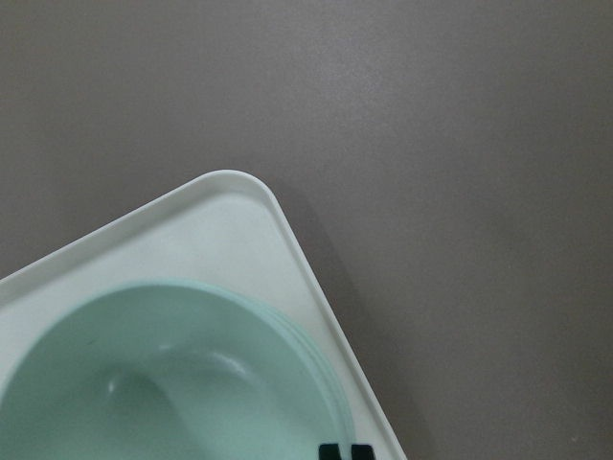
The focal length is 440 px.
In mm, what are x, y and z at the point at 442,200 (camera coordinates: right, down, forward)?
(78, -16, 255)

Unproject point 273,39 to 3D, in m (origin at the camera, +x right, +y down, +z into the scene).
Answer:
(-0.023, -0.124, 0.292)

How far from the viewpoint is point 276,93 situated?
0.928 feet

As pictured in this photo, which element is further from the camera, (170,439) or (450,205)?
(450,205)

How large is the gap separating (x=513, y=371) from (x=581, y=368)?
0.03m

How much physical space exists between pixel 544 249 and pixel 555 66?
0.11 meters

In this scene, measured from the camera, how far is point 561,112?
0.26m

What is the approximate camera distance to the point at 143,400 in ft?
0.72

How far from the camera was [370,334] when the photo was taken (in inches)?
9.60

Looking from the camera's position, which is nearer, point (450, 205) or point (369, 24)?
point (450, 205)

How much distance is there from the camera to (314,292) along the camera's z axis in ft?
0.81

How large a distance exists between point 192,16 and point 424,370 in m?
0.27

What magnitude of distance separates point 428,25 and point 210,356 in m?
0.24

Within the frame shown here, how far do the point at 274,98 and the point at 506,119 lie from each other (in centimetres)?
14.1

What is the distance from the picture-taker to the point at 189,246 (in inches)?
10.47

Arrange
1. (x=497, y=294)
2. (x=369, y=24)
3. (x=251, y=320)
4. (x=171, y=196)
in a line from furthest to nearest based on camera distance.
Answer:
(x=369, y=24), (x=171, y=196), (x=497, y=294), (x=251, y=320)

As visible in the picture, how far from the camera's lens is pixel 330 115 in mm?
275

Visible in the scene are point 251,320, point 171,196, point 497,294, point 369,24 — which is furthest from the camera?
point 369,24

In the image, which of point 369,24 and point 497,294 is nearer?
point 497,294

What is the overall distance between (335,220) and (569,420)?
15.8cm

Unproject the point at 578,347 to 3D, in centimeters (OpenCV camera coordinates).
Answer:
(14.0, 6.2, 22.9)

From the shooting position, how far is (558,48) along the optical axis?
0.872 feet

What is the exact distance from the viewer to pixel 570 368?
8.96 inches
